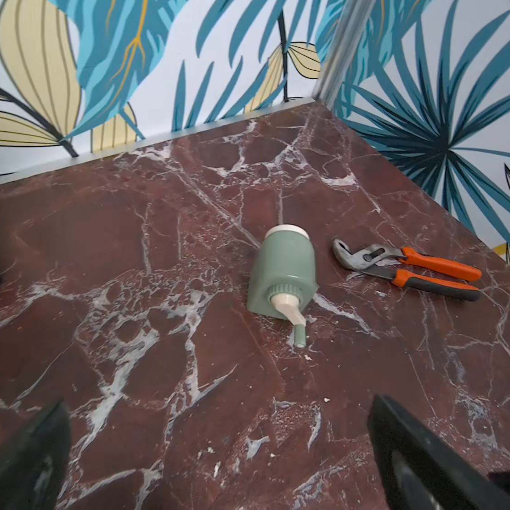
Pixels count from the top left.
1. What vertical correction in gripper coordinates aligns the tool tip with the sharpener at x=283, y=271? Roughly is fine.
Go 7 cm down.
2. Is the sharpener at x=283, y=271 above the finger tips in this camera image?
Yes.
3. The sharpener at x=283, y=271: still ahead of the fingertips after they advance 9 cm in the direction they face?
yes
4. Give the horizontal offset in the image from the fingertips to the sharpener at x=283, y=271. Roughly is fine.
I'd say 6 cm to the right.
